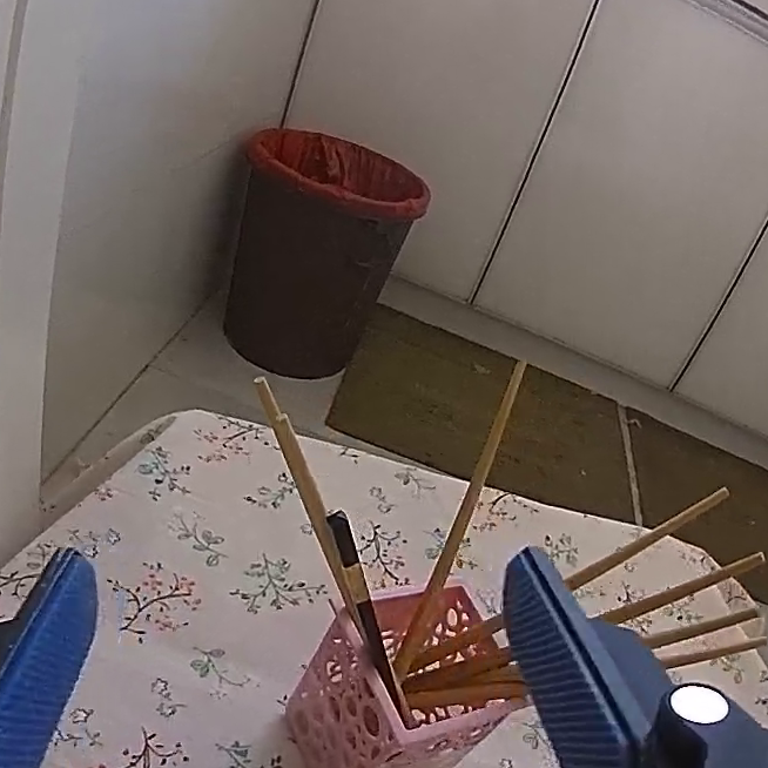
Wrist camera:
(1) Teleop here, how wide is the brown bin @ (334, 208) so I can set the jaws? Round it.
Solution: Around 8 in
